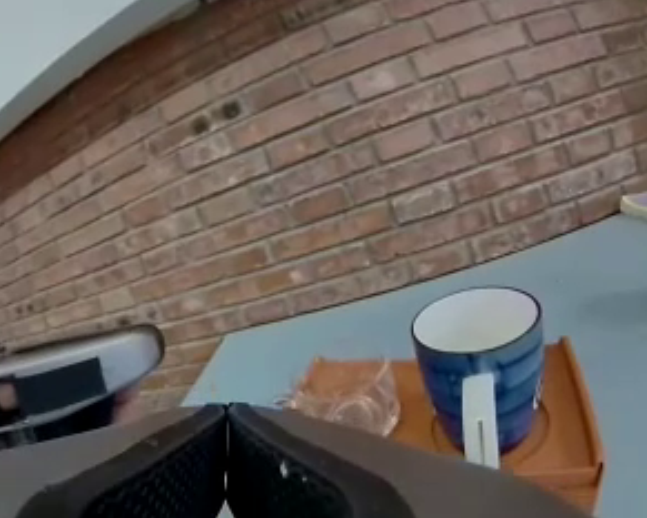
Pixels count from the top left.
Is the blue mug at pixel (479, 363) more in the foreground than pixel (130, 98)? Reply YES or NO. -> YES
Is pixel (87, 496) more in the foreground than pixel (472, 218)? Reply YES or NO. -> YES
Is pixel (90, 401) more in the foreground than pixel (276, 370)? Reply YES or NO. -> YES
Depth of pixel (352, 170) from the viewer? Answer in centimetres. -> 62 cm
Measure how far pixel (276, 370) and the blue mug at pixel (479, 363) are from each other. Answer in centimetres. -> 40 cm
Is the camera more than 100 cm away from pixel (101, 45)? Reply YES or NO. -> NO
